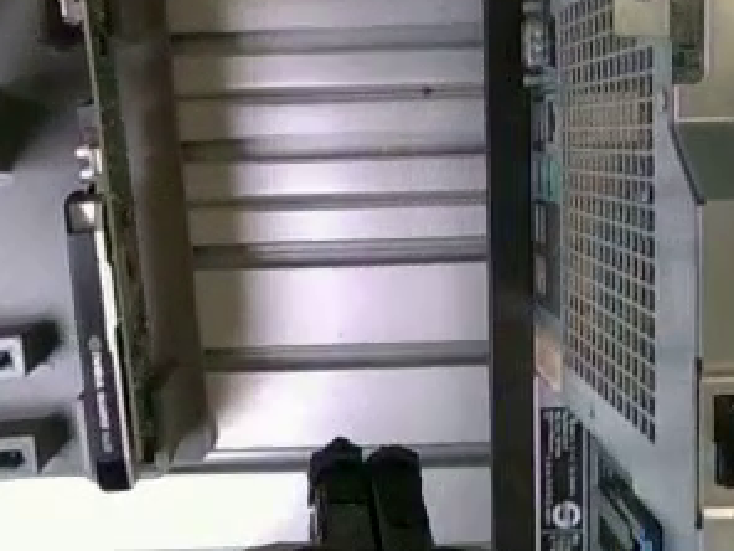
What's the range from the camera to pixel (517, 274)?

around 35.5 cm

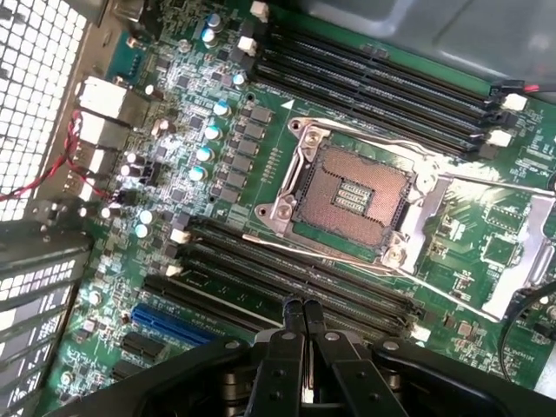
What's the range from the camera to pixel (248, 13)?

around 20.6 cm

